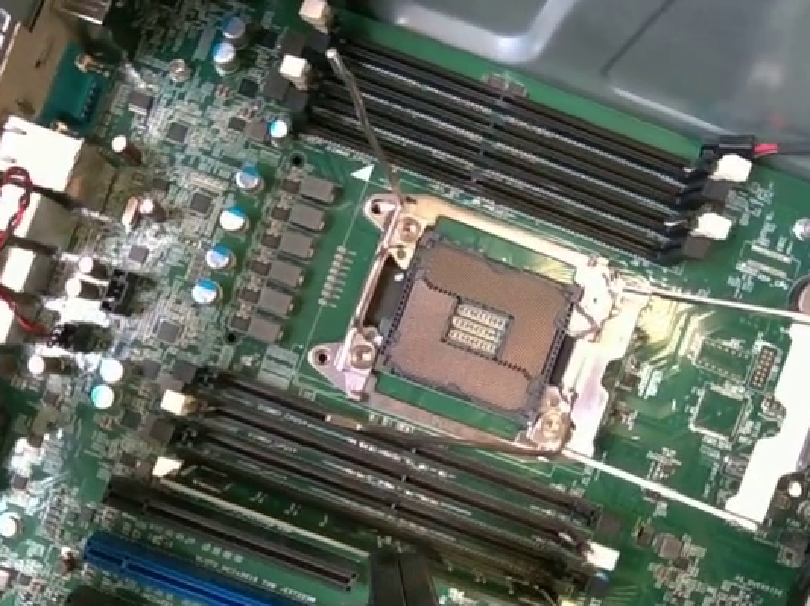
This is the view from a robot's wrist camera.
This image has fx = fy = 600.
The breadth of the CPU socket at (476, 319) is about 5.8 centimetres.
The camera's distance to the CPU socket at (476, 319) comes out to 21.2 centimetres.
